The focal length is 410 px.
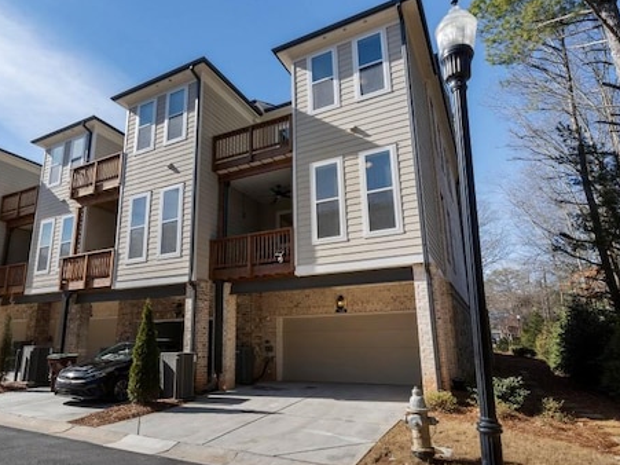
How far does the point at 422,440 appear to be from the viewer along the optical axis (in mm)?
5766

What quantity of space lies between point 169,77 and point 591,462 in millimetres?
14545

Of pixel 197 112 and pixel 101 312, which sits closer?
pixel 197 112

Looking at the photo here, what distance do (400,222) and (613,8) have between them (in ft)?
19.6

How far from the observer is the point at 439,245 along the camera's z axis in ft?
38.6

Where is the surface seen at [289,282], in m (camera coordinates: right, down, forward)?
(-0.63, 1.44, 11.57)

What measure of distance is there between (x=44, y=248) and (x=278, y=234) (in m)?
11.1

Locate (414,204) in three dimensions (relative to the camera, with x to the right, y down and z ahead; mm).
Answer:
(2481, -672, 10244)

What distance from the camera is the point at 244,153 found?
1317cm

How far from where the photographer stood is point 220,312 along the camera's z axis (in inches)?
480

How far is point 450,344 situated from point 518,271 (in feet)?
118

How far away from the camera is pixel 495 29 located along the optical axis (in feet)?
36.9

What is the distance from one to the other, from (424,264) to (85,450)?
7765 mm

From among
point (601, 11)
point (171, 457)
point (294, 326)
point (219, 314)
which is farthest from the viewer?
point (294, 326)

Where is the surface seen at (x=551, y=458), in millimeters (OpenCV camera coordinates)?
(3296, 3123, 5912)

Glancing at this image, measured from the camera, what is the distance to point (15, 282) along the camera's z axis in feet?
53.9

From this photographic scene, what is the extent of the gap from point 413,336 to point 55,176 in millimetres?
16018

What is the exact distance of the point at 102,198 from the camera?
14.9m

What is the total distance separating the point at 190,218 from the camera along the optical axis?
12.4 metres

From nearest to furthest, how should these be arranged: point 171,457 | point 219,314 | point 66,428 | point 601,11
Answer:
point 171,457 → point 66,428 → point 601,11 → point 219,314

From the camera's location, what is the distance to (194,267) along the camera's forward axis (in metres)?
11.9

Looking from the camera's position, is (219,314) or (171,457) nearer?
(171,457)

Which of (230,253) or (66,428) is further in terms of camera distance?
(230,253)
